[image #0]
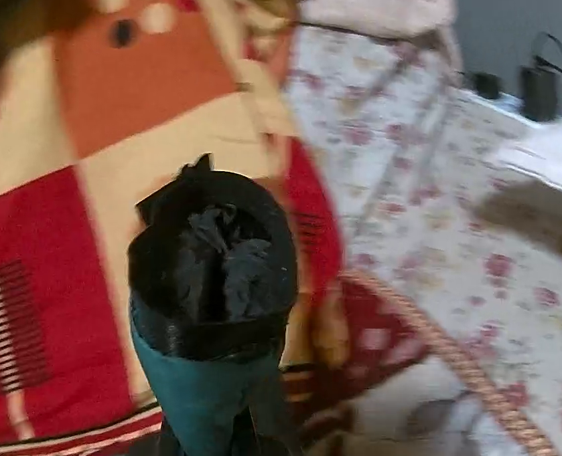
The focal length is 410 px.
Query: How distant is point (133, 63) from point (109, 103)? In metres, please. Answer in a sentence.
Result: A straight line from point (109, 103) to point (133, 63) would be 0.048 m long.
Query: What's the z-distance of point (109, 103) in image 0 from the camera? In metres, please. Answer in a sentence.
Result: In camera coordinates, point (109, 103) in image 0 has a depth of 0.380 m.
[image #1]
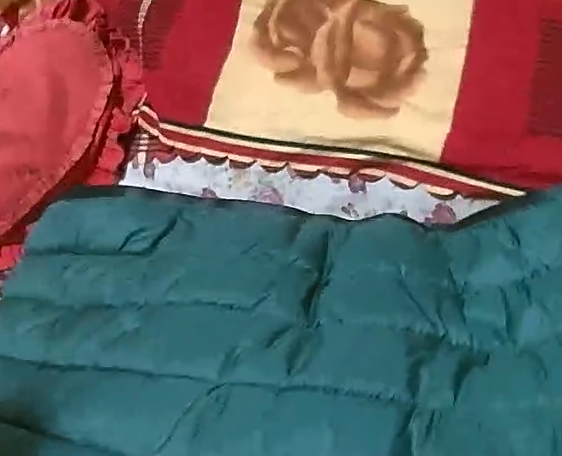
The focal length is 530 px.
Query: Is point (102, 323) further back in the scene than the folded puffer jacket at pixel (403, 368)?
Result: Yep
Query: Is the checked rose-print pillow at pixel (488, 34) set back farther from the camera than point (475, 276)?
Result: Yep
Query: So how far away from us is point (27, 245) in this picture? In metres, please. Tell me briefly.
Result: Along the camera's viewing axis, point (27, 245) is 0.353 m out.
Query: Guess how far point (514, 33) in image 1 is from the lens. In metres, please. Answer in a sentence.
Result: Point (514, 33) in image 1 has a depth from the camera of 0.480 m.
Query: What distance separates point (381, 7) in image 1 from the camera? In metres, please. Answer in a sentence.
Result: Point (381, 7) in image 1 lies at roughly 0.533 m from the camera.
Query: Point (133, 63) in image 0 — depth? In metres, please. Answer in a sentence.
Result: From where the picture was taken, point (133, 63) in image 0 is about 0.380 m away.
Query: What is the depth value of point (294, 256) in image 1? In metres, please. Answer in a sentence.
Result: Point (294, 256) in image 1 lies at roughly 0.271 m from the camera.
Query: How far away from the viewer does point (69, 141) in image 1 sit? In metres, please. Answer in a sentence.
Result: Seen from the camera, point (69, 141) in image 1 lies at a depth of 0.631 m.
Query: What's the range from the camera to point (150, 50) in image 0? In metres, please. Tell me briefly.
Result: Point (150, 50) in image 0 is at a depth of 0.381 m.
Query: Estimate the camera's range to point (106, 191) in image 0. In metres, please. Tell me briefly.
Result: The depth of point (106, 191) in image 0 is 0.384 m.
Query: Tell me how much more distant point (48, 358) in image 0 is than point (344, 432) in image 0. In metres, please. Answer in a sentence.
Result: With point (344, 432) in image 0 set to zero depth, point (48, 358) in image 0 sits at 0.068 m.
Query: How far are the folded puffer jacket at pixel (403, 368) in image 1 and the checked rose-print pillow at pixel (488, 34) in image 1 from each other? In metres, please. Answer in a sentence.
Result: As the crow flies, the folded puffer jacket at pixel (403, 368) in image 1 to the checked rose-print pillow at pixel (488, 34) in image 1 is 0.422 m.
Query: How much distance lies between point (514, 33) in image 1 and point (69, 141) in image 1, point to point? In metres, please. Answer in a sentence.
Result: The straight-line distance between point (514, 33) in image 1 and point (69, 141) in image 1 is 0.527 m.
